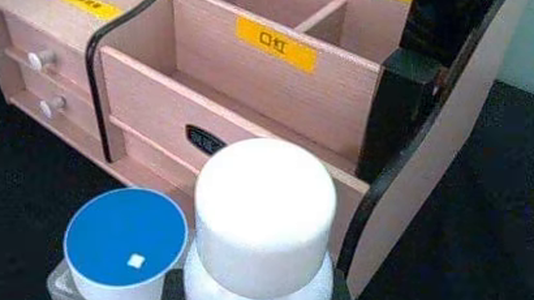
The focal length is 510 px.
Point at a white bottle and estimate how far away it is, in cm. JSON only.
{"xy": [257, 269], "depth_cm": 12.2}
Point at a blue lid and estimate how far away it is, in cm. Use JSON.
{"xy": [126, 234], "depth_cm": 22.4}
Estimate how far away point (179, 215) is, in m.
0.233
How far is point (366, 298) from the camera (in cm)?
26.3
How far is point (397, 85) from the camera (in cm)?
20.5
